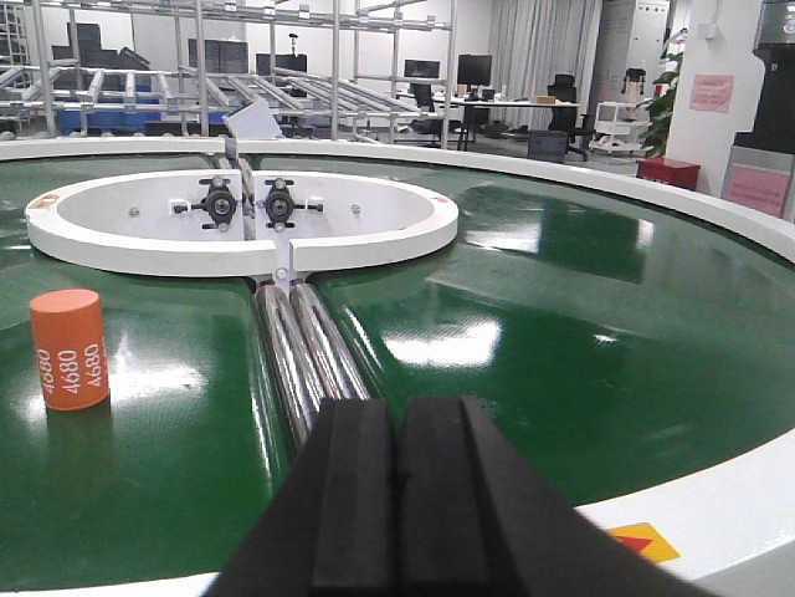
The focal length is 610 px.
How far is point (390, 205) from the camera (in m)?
1.130
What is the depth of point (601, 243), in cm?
96.5
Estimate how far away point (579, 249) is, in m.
0.927
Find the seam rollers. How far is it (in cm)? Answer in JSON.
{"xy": [297, 356], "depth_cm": 54.2}
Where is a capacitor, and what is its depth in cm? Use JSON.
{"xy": [68, 351], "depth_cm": 42.9}
